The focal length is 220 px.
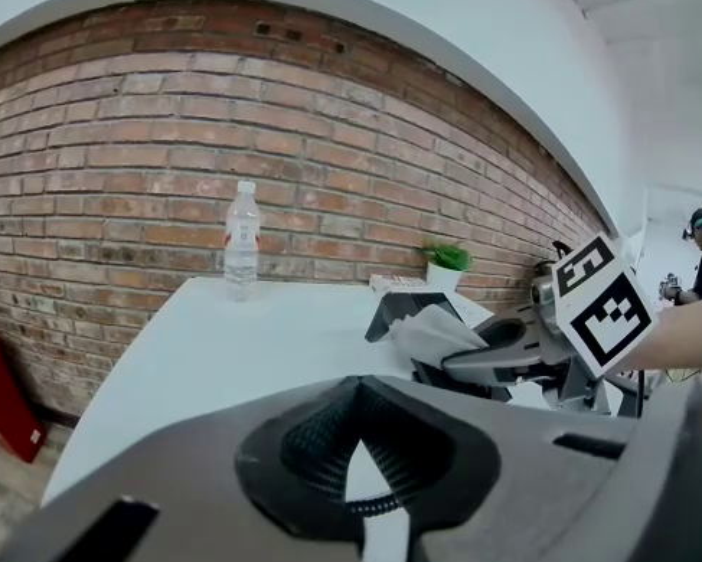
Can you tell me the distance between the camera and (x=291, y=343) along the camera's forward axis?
0.322 meters

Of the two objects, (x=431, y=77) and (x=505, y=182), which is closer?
(x=431, y=77)

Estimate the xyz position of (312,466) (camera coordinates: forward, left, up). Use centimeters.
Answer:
(6.7, 1.5, -6.9)

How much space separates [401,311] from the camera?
11.30 inches

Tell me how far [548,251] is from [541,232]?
186 mm

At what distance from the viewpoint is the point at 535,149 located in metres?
0.697

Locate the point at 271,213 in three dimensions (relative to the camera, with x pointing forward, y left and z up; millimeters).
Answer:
(488, 189, 159)

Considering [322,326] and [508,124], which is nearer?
[322,326]

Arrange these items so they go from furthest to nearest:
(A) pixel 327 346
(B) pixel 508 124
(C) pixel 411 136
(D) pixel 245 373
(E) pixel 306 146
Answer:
(B) pixel 508 124 > (C) pixel 411 136 > (E) pixel 306 146 > (A) pixel 327 346 > (D) pixel 245 373

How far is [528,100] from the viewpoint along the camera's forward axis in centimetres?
44.7

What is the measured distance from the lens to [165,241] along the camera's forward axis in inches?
16.61

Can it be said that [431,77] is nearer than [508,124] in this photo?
Yes

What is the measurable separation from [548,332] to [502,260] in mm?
853

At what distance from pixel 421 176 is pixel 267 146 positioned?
424mm

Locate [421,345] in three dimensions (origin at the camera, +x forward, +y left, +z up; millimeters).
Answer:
(226, -76, -70)

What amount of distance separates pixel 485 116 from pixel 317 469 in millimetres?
947

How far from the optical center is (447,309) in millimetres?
319

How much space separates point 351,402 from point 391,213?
0.562 metres

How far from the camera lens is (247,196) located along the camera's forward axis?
35.8 centimetres

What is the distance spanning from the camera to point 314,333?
361 mm

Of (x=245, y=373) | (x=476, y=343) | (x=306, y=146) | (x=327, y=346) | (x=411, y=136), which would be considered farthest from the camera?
(x=411, y=136)

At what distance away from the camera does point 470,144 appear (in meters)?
0.593

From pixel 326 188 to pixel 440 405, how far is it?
0.523 metres
